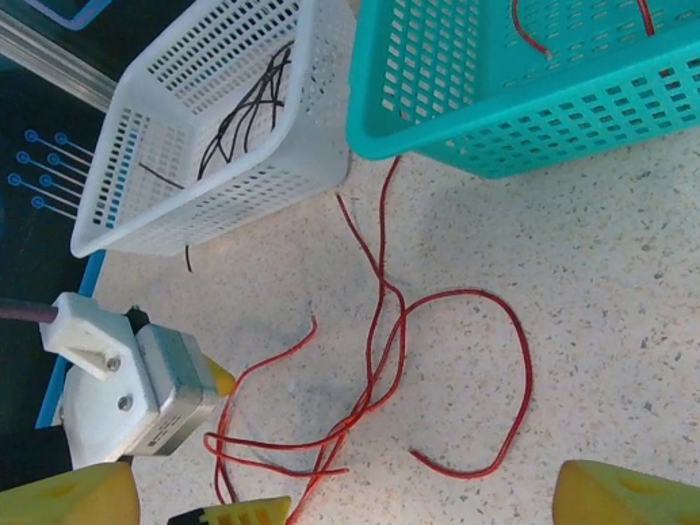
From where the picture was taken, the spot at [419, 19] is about 36.8 cm away.
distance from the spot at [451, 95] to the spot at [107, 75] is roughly 68.8 cm
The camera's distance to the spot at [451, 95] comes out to 37.0 cm.
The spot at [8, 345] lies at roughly 73.2 cm from the camera.
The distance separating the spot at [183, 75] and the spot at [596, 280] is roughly 53.5 cm.
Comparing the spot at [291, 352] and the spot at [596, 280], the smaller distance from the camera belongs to the spot at [596, 280].
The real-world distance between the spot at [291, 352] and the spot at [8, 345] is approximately 53.3 cm.
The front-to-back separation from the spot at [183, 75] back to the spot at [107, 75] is 20.9 cm.
